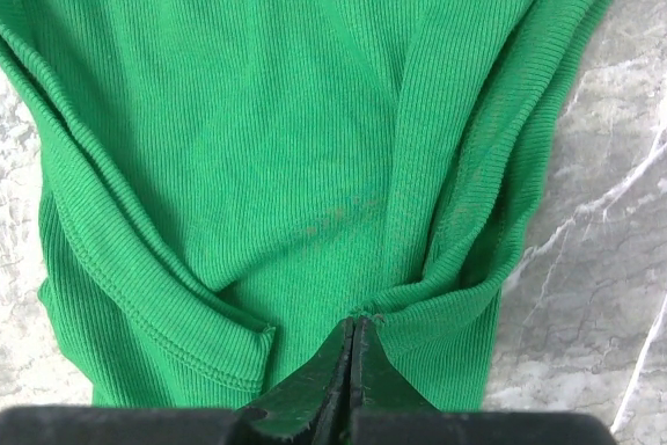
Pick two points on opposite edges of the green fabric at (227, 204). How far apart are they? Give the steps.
Real size ~ 18.8 cm
Opposite edges: (41, 204), (536, 204)
Size in pixels = 536 - 41 = 495 px
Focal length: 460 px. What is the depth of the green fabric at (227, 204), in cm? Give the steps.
Depth = focal length * real size / size in pixels = 460 * 18.8 / 495 = 17.5 cm
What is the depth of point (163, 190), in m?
0.18
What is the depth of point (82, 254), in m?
0.17
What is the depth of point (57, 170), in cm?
16.8
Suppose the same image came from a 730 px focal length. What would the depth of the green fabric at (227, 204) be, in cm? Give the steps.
Depth = focal length * real size / size in pixels = 730 * 18.8 / 495 = 27.7 cm
